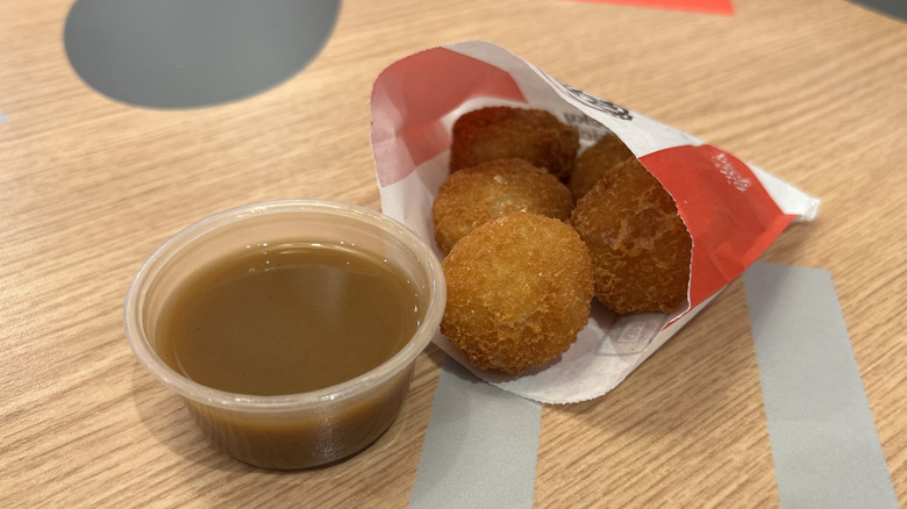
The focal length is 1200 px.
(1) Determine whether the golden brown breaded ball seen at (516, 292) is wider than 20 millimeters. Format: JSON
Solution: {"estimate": true}
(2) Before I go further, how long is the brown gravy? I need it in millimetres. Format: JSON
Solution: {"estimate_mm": 60}
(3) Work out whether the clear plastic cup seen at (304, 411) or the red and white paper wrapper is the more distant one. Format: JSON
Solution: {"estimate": "red and white paper wrapper"}
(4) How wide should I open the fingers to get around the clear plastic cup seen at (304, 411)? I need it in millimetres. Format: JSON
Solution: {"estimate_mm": 65}
